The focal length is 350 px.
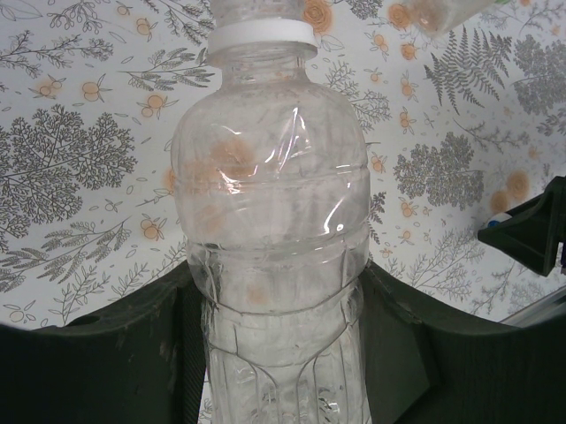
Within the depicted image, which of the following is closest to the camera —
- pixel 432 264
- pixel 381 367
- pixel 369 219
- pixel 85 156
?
pixel 381 367

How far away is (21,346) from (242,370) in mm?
65

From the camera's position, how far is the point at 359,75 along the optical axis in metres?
0.355

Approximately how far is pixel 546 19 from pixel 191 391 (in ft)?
2.020

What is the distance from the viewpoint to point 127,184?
0.898 feet

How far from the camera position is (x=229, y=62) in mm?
96

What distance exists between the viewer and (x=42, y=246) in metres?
0.252

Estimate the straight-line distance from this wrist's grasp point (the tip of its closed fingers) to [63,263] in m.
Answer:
0.195

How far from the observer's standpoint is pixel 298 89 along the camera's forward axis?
94mm

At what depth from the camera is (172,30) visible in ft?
0.953

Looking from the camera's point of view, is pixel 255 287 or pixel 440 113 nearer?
pixel 255 287

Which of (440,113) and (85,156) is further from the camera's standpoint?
(440,113)

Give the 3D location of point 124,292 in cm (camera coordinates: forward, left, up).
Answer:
(27.0, 12.2, -6.3)

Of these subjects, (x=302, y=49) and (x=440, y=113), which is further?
(x=440, y=113)

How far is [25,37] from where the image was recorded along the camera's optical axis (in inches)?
9.96

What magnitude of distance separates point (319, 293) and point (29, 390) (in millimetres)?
66

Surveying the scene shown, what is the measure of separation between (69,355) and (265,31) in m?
0.083

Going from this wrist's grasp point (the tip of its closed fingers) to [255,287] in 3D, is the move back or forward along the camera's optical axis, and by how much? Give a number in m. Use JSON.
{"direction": "back", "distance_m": 0.057}

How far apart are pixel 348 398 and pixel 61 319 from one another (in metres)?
0.238

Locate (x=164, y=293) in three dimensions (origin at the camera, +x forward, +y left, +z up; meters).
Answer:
(0.095, 0.032, -0.022)

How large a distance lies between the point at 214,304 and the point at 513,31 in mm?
536

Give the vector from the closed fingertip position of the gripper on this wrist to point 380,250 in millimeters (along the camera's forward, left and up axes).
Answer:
(206, -103, -20)

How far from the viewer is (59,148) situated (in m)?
0.258

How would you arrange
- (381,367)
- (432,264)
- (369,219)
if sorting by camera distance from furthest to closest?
(432,264) → (369,219) → (381,367)

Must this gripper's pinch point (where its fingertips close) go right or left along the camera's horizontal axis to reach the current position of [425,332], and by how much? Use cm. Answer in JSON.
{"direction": "right", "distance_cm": 2.6}

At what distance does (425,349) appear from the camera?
2.38 inches

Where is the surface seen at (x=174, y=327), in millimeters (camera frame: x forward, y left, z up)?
(91, 28, -30)
